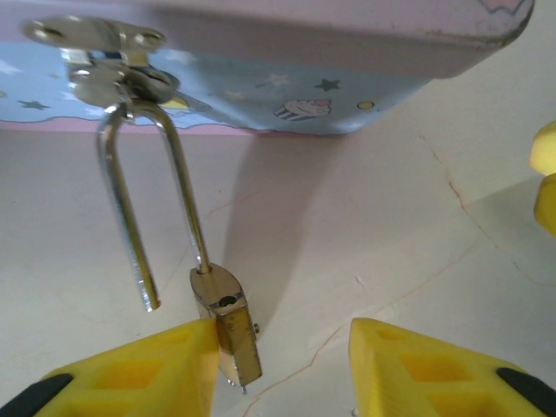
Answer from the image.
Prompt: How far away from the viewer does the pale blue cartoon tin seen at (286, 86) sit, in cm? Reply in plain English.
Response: The pale blue cartoon tin seen at (286, 86) appears at a camera distance of 9 cm.

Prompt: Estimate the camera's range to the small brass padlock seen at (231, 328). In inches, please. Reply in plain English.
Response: The estimated depth of the small brass padlock seen at (231, 328) from the camera is 4 in.

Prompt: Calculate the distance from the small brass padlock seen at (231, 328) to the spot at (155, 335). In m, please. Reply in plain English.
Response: The estimated distance from the spot at (155, 335) to the small brass padlock seen at (231, 328) is 0.02 m.

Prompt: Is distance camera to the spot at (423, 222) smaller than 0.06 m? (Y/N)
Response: N

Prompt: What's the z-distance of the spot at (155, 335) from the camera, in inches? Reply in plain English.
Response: The spot at (155, 335) has a depth from the camera of 3 in.

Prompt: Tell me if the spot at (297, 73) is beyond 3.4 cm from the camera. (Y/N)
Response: Y

